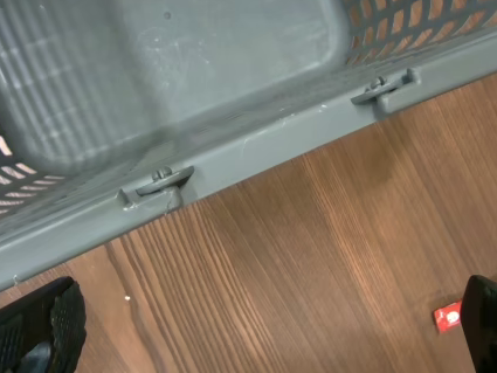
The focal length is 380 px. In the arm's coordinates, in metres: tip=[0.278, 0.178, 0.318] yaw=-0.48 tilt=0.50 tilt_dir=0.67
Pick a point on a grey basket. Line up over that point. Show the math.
Grey basket: at (164, 69)
Spot straight below the gripper: (206, 191)
Offset right in the image ≈ -0.045 m
Offset up in the image ≈ 0.127 m
Image right, in the arm's axes = (cos(yaw), sin(yaw)) = (cos(-0.48), sin(-0.48)) = (0.887, -0.462)
Image up, in the arm's axes = (-sin(yaw), cos(yaw)) = (0.462, 0.887)
Move = offset right * image right + offset up * image up = -0.045 * (0.887, -0.462) + 0.127 * (0.462, 0.887) = (0.019, 0.133) m
Target = tip + move = (0.278, 0.178) + (0.019, 0.133) = (0.297, 0.311) m
Distance to move = sqrt(0.019^2 + 0.133^2) = 0.134 m
Lined up before the move (within 0.02 m)? 0.134 >= 0.02, so no
